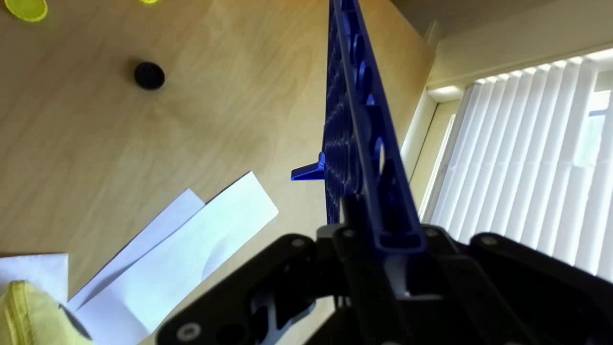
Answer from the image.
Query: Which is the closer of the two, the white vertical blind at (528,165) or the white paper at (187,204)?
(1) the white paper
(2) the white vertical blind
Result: 1
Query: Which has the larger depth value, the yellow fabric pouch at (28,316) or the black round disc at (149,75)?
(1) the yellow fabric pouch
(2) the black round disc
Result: 2
